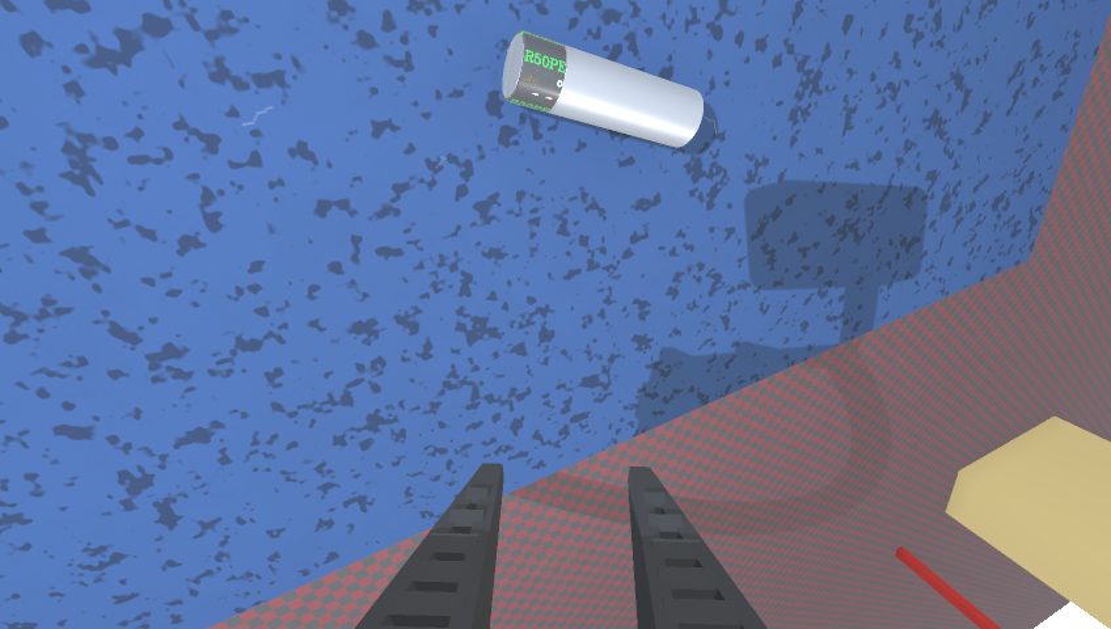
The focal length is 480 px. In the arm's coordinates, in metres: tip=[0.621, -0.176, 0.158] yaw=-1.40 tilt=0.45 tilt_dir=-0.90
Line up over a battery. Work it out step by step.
Battery: pixel (599, 91)
Spot straight below the gripper: (466, 297)
Error right in the picture ≈ 0.045 m
Error up in the picture ≈ 0.074 m
Picture right, in the arm's axes = (cos(yaw), sin(yaw)) = (cos(-1.40), sin(-1.40)) = (0.170, -0.985)
Picture up, in the arm's axes = (-sin(yaw), cos(yaw)) = (0.985, 0.170)
Move = error right · picture right + error up · picture up = 0.045 · (0.170, -0.985) + 0.074 · (0.985, 0.170) = (0.081, -0.032) m
New position = tip + move = (0.621, -0.176) + (0.081, -0.032) = (0.702, -0.208) m
Distance to move = √(0.081² + (-0.032)²) = 0.087 m
Lined up already (within 0.02 m)? 0.087 ≥ 0.02, so no
